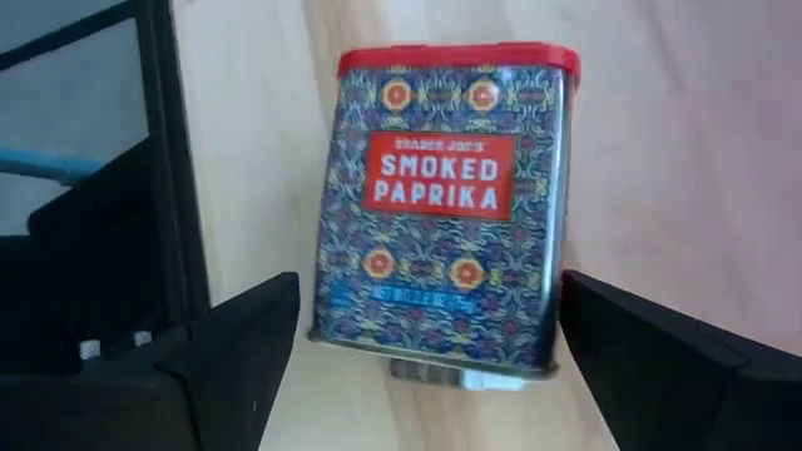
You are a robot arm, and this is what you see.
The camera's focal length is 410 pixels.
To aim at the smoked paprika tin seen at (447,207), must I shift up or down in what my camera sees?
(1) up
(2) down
1
